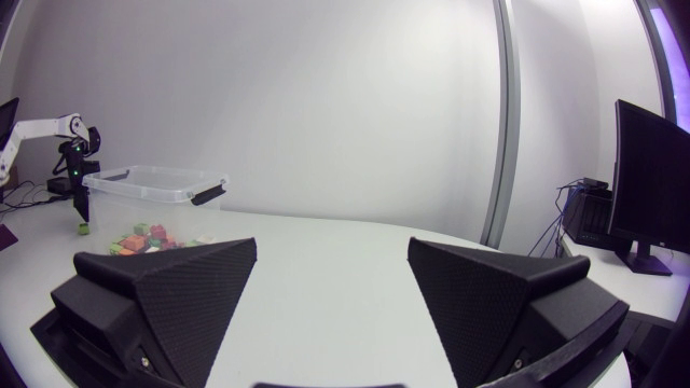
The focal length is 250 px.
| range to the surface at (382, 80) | 76.0 cm |
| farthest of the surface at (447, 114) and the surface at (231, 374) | the surface at (447, 114) |
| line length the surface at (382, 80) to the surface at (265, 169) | 48.8 cm |
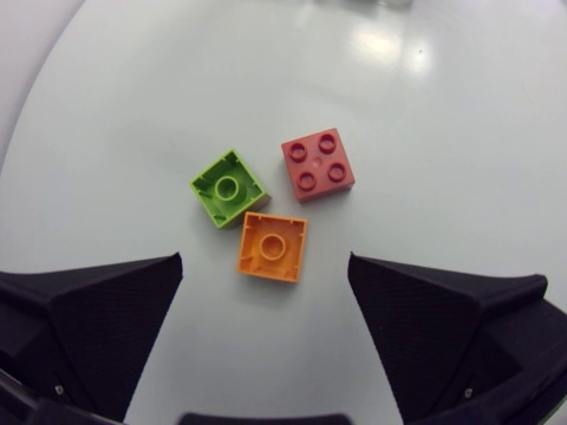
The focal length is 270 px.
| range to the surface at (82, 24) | 21.8 cm |
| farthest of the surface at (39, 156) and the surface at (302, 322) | the surface at (39, 156) |
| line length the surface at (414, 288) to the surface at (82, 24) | 44.2 cm |
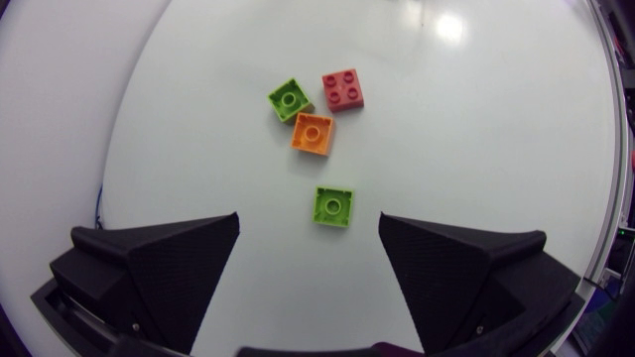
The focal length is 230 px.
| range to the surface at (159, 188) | 27.3 cm |
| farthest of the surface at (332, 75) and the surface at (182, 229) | the surface at (332, 75) |
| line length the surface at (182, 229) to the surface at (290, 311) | 20.8 cm |
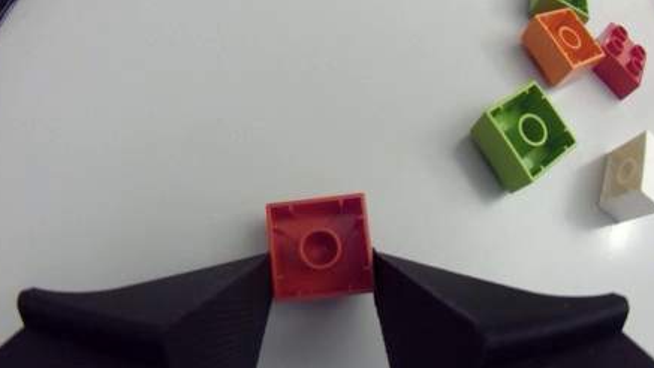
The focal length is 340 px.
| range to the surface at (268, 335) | 11.9 cm |
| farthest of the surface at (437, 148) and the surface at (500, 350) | the surface at (437, 148) |
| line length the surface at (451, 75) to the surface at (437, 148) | 3.8 cm |
